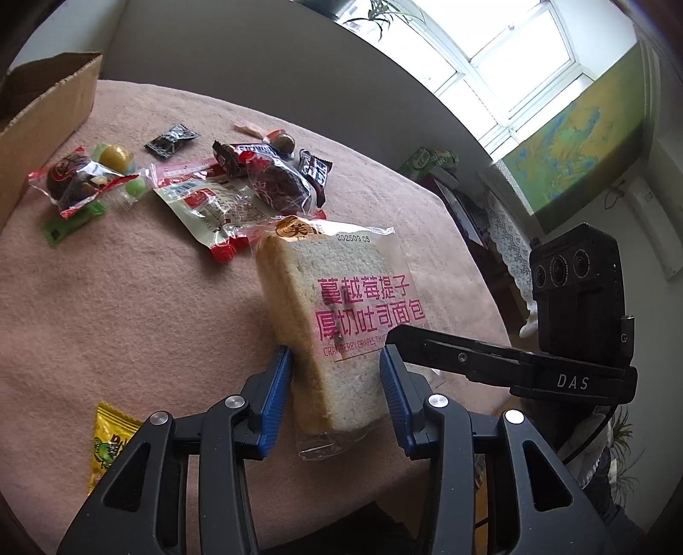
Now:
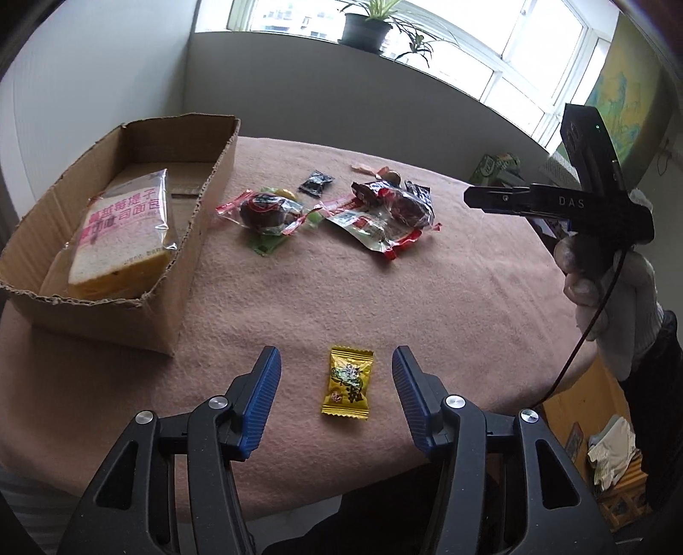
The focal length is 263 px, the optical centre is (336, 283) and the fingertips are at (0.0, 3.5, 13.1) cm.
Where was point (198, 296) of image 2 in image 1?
out of view
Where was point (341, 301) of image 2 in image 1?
[126, 327]
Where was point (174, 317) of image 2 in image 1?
out of view
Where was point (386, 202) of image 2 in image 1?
[252, 172]
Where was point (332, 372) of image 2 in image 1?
[95, 444]
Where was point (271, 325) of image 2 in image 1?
[34, 358]
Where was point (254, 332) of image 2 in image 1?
[17, 365]
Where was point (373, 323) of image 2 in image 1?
[167, 368]
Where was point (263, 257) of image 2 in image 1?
[50, 248]
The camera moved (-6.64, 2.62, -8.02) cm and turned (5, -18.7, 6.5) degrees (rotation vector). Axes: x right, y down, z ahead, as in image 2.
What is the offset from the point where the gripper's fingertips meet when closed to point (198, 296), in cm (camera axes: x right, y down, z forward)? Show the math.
In image 1: out of view, so can't triangulate
Depth by eye ≈ 16.6 cm
Right of the camera ≈ -9.7 cm
Down from the camera ≈ 0.9 cm
From the fingertips = (right, down, depth) - fingertips = (-9.7, 0.9, 16.6) - (0.0, 3.5, 13.1) = (-9.7, -2.6, 3.5) cm
Is that point where the fingertips would close? no
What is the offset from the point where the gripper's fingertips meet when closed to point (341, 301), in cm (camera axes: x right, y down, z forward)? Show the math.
In image 1: (126, 327)
Lens distortion: too large to triangulate
Depth by eye ≈ 19.9 cm
Right of the camera = (x - centre x) × depth / focal length = (341 - 336) × 19.9 / 263 = 0.4 cm
Down from the camera = (y - centre y) × depth / focal length = (301 - 283) × 19.9 / 263 = 1.4 cm
From the fingertips = (right, down, depth) - fingertips = (0.4, 1.4, 19.9) - (0.0, 3.5, 13.1) = (0.4, -2.1, 6.8) cm
Is that point where the fingertips would close? no
